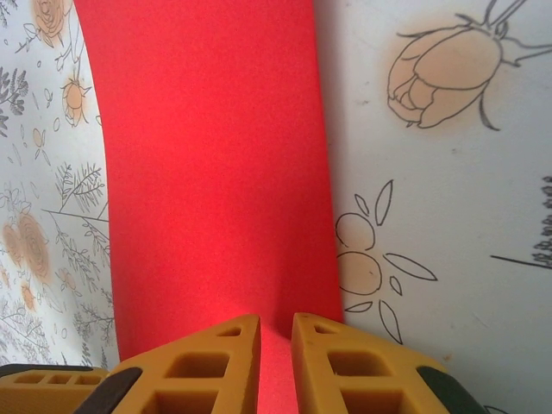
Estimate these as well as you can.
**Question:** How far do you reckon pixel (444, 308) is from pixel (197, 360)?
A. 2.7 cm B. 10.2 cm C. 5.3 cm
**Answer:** C.

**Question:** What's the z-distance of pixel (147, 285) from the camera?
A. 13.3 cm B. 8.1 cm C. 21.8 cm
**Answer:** A.

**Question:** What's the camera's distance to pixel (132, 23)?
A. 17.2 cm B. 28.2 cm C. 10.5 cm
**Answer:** C.

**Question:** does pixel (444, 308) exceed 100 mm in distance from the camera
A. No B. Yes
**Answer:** A.

